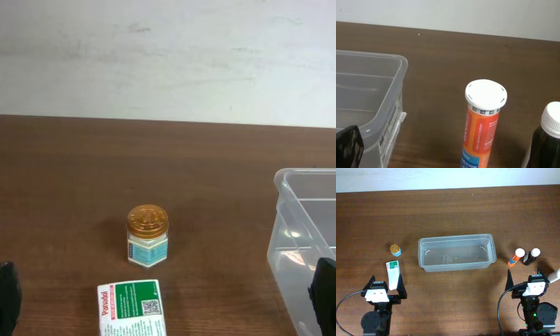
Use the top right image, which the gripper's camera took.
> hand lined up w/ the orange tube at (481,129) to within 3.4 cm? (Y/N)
N.
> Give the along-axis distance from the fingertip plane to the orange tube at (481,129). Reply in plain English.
The remaining forward travel before the fingers are even with the orange tube at (481,129) is 64 mm.
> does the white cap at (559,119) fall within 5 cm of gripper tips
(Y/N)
N.
